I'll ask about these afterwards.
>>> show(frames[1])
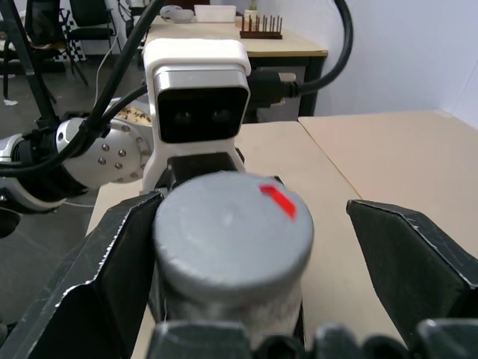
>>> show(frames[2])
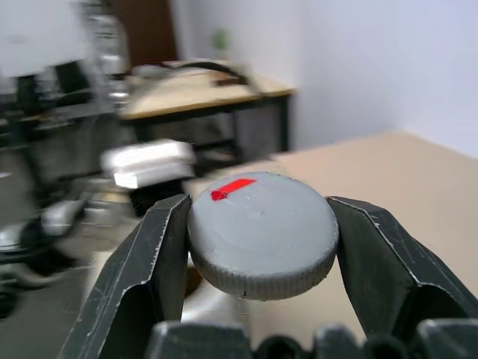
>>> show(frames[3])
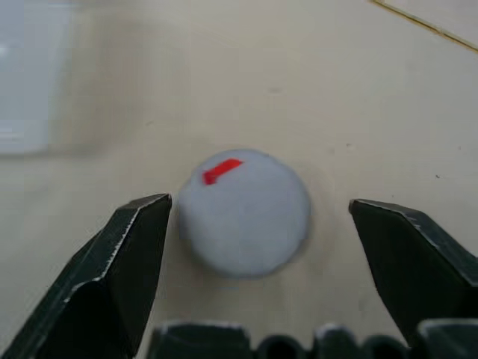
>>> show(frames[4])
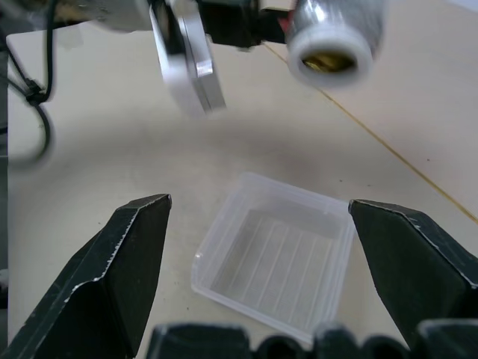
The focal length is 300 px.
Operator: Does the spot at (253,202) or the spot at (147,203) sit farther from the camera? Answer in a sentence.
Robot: The spot at (253,202) is the more distant one.
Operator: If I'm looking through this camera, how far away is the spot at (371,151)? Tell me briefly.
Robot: About 0.332 m from the camera.
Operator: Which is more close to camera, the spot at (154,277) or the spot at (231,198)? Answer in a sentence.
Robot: The spot at (154,277) is closest.
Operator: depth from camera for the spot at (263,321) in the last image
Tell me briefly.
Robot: About 0.222 m.
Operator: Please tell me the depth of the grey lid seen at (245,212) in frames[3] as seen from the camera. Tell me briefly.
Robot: Maybe 0.094 m.
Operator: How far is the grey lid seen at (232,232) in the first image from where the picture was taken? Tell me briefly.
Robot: Looks like 0.081 m.
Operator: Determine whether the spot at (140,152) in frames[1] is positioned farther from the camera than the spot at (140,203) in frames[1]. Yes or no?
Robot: yes
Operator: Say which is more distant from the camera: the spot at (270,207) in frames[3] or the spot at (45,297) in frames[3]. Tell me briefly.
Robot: Farther: the spot at (270,207) in frames[3]
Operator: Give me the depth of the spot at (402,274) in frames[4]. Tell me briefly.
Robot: Maybe 0.074 m.
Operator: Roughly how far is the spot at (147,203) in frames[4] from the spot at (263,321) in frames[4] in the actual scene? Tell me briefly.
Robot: About 0.178 m apart.
